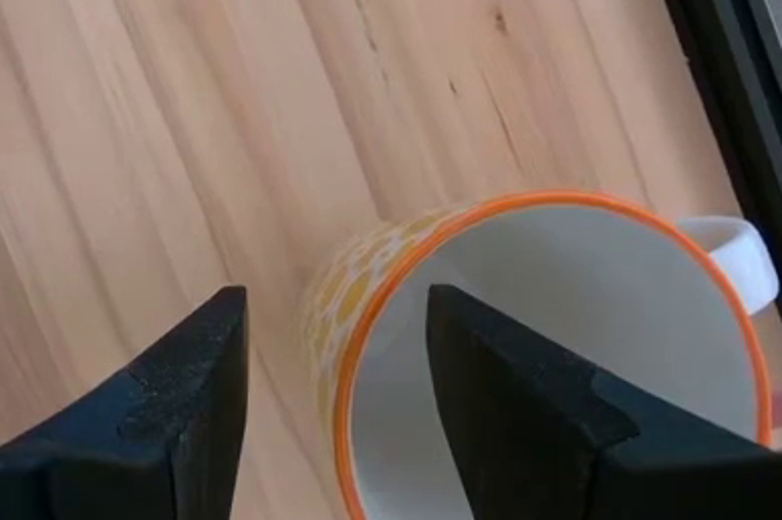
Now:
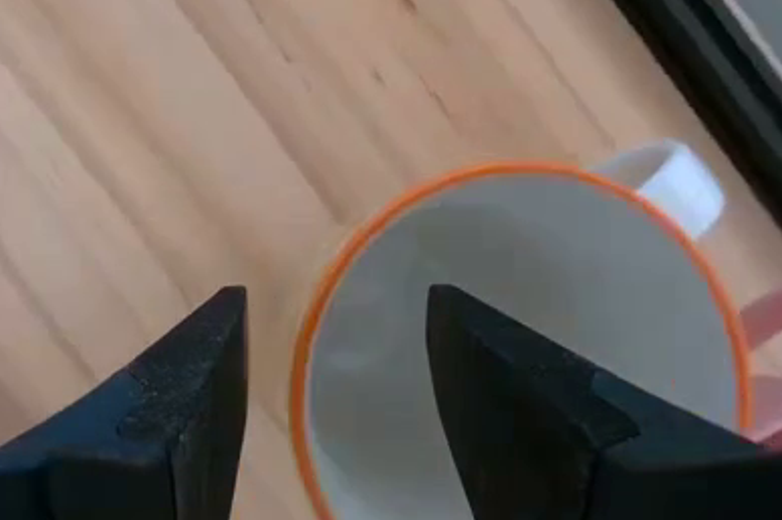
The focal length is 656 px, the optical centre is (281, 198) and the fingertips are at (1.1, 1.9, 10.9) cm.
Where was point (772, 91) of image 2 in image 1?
out of view
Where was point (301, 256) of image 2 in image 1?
[335, 243]
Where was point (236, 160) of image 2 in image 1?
[301, 133]
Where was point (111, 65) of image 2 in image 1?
[206, 10]
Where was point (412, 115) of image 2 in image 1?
[475, 131]
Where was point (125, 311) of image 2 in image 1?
[163, 263]
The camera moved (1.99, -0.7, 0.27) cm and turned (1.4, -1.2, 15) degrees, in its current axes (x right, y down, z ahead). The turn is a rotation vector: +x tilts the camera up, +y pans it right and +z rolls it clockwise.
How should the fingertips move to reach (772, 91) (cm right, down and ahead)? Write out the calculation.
Same point in image 1: out of view, so can't triangulate
Depth by eye ~ 22.0 cm
Right of the camera ~ 16.7 cm
Down from the camera ~ -3.6 cm
Offset = (right, down, depth) - fingertips = (16.7, -3.6, 22.0) - (1.1, 1.9, 10.9) = (15.6, -5.5, 11.1) cm
Between the fingers? no
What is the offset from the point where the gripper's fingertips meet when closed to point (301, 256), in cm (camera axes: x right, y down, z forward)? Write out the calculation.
Same point in image 1: (335, 243)
Lens distortion: small
Corrected for the turn = (335, 243) rotated by (-1.4, 1.2, -15) degrees = (361, 242)
Parallax in x = 361 - 301 = 60 px
Pixels from centre = 361 - 281 = 80 px
Depth = (focal length * move right - pixels from centre * move ahead) / parallax = (656 * 1.99 - 80 * 0.27) / 60 = (1305.44 - 21.6) / 60 = 1283.84 / 60 = 21.4 cm
Right of the camera = (x - centre x) * depth / focal length = (301 - 281) * 21.4 / 656 = 0.7 cm
Down from the camera = (y - centre y) * depth / focal length = (256 - 198) * 21.4 / 656 = 1.9 cm
Offset = (right, down, depth) - fingertips = (0.7, 1.9, 21.4) - (1.1, 1.9, 10.9) = (-0.4, 0.0, 10.5) cm
Between the fingers? no
